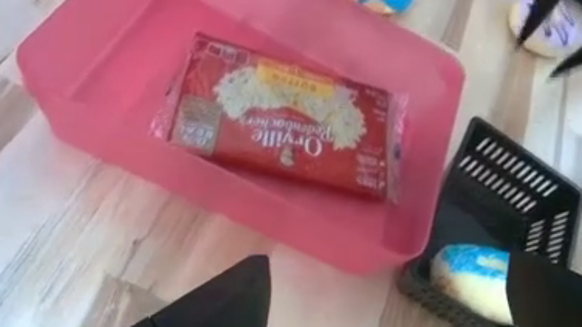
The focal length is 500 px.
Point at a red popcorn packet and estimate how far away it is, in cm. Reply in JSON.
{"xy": [285, 121], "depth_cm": 37.0}
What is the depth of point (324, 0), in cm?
38.8
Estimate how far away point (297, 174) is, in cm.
35.4
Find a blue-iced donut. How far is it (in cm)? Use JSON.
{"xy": [474, 276], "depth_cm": 32.4}
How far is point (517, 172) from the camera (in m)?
0.41
